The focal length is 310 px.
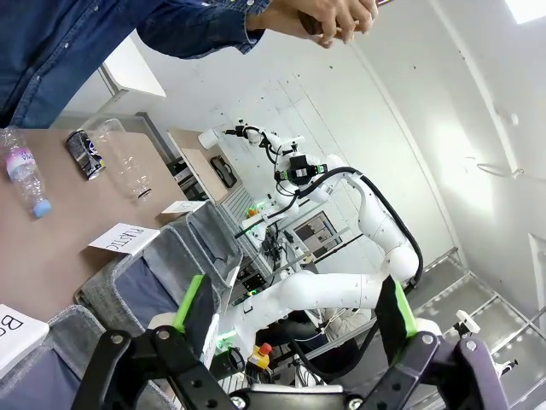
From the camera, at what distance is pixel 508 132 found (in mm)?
1471

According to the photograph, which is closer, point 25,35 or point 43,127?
point 25,35

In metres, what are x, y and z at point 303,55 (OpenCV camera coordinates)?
(0.435, -1.828, 3.291)

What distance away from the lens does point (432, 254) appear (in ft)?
11.939

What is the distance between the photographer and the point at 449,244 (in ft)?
11.733

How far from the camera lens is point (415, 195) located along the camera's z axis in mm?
3490

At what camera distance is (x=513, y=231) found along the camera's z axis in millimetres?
1958

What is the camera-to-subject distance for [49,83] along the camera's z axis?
1.515 feet

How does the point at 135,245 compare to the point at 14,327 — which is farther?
the point at 135,245

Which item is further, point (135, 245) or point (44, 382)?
point (135, 245)

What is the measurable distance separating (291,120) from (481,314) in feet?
9.994

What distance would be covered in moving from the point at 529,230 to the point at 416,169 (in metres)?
1.836

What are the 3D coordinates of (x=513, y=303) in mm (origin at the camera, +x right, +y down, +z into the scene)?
(2534, 942, 2352)

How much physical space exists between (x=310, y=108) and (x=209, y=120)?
1.202 metres

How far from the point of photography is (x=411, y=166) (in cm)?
342.6

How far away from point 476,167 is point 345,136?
1.618 metres

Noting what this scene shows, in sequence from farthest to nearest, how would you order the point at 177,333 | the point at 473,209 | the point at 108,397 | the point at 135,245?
the point at 473,209 → the point at 135,245 → the point at 177,333 → the point at 108,397

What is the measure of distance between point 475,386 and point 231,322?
941 millimetres

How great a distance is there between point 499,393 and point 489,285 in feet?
12.506

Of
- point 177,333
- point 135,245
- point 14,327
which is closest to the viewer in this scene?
point 177,333

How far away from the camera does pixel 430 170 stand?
323.7 centimetres

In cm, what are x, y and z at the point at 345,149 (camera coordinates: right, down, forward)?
(91.8, -72.7, 347.0)

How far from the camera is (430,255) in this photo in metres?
3.652
